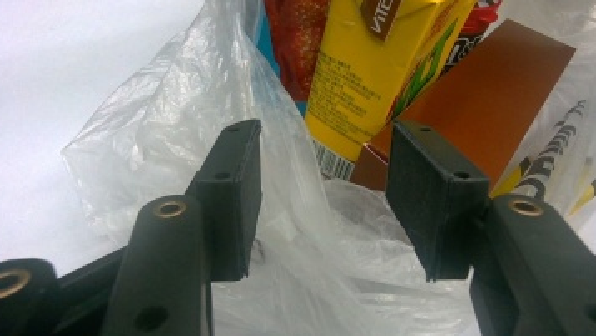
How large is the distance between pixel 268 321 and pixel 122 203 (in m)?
0.083

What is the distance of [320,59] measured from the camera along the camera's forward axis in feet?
0.507

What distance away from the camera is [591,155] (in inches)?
7.92

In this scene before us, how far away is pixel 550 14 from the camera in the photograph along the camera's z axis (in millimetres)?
274

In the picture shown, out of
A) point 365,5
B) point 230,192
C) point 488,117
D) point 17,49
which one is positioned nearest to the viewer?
point 230,192

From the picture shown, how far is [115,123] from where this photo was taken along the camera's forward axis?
0.529 feet

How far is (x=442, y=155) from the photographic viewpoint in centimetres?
8.5

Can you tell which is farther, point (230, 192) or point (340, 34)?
point (340, 34)

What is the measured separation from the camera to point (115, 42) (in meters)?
0.262

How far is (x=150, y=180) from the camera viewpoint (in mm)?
160

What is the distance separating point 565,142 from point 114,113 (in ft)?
0.743

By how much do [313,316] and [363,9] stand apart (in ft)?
0.392

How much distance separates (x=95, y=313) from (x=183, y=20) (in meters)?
0.279

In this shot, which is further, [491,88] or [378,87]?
[491,88]

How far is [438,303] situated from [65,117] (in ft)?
0.722

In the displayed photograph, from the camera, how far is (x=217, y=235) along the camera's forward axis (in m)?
0.079

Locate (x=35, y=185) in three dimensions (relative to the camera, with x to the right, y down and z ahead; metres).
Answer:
(-0.128, 0.008, 0.176)

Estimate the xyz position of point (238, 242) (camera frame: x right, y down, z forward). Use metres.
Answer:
(-0.013, 0.016, 0.080)

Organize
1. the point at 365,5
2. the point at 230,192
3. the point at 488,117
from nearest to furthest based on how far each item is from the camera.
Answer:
the point at 230,192, the point at 365,5, the point at 488,117

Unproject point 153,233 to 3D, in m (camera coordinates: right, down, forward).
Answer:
(-0.026, 0.012, 0.067)

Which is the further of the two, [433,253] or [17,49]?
[17,49]

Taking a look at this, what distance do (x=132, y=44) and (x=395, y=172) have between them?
238mm

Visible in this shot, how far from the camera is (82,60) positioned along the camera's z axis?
24.3cm
